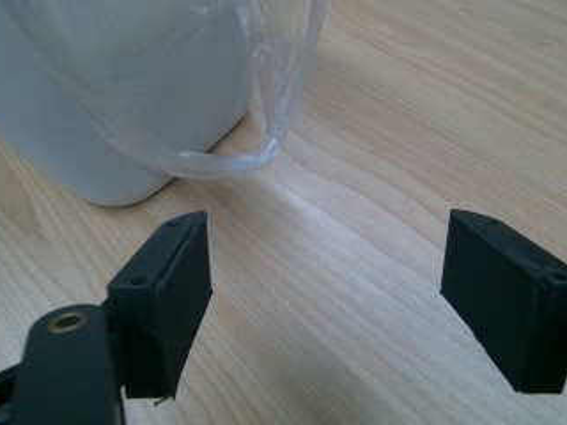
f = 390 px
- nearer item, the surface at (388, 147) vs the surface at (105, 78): The surface at (105, 78).
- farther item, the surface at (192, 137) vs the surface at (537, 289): The surface at (192, 137).
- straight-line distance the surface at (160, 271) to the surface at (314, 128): 14 cm.
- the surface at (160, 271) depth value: 7 cm.
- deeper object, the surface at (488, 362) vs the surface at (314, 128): The surface at (314, 128).
